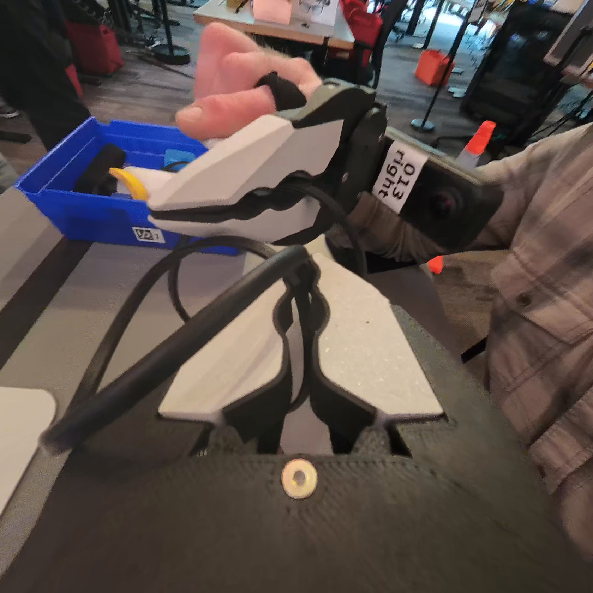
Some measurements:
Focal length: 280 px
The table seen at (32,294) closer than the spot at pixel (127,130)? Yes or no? yes
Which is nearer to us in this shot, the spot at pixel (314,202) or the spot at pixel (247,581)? the spot at pixel (247,581)
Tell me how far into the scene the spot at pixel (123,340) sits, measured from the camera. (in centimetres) 36.6 cm
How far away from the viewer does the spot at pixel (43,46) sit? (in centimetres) 97.2 cm
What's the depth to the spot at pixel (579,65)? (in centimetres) 141.6 cm
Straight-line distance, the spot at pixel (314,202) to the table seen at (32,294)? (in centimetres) 43.1 cm
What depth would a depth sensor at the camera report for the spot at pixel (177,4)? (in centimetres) 439.9 cm
